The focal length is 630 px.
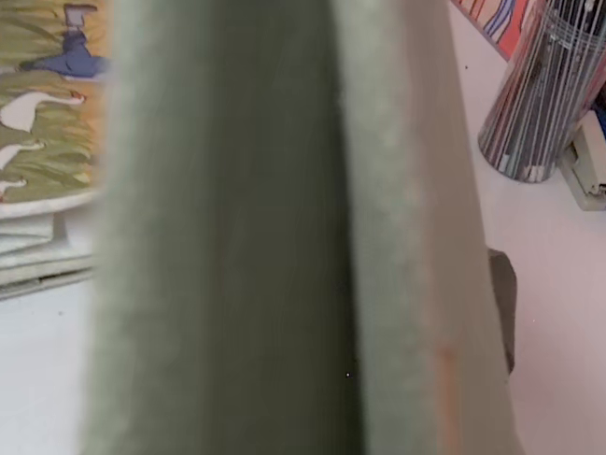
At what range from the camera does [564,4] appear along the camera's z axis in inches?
19.83

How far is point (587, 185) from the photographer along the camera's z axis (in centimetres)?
59.0

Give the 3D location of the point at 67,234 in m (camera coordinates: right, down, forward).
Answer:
(-0.154, 0.008, 0.461)

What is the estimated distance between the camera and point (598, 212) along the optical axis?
23.50 inches

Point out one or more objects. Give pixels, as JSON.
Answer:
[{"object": "cloth", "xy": [238, 340]}]

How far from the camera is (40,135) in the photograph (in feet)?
1.593

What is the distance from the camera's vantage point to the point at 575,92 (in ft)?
1.782

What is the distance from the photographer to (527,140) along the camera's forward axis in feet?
1.919

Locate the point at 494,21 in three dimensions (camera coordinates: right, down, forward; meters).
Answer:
(0.243, -0.236, 0.789)

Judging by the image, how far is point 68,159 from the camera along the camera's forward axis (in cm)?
47.4

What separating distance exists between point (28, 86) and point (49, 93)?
1.5cm

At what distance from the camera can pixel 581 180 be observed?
60.0 cm
